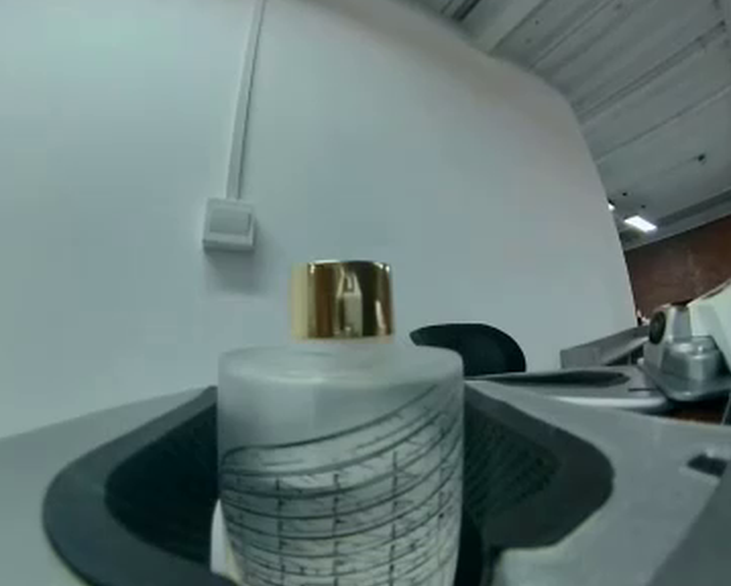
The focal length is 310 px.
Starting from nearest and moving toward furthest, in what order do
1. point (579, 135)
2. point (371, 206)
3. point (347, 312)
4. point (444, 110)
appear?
point (347, 312), point (371, 206), point (444, 110), point (579, 135)

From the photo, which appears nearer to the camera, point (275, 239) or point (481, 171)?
point (275, 239)

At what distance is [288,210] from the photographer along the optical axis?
55.6 cm

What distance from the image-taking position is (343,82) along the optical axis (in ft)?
2.028

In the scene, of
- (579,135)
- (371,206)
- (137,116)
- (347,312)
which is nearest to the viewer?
(347,312)

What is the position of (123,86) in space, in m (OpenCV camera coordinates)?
(-0.446, -0.369, 0.385)

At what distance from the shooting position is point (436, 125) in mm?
755

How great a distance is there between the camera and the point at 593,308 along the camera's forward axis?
44.43 inches

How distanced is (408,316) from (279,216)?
338 millimetres

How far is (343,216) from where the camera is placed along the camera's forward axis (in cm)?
61.5

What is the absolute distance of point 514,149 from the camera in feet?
3.055

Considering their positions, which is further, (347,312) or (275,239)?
(275,239)

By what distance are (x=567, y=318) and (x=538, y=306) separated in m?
0.202

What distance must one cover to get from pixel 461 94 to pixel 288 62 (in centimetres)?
56.3

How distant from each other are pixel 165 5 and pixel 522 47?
162.5 centimetres

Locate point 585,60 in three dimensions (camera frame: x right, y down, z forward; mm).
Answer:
(1311, -1276, 1263)

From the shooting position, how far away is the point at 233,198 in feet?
1.638

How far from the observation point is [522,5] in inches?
32.92

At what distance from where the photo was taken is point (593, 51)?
1.191 metres

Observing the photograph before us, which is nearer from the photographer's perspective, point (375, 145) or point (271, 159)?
point (271, 159)

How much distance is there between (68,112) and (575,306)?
1.528 m

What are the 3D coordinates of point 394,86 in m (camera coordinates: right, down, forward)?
(0.084, -0.537, 0.693)

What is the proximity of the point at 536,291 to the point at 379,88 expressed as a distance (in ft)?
2.495
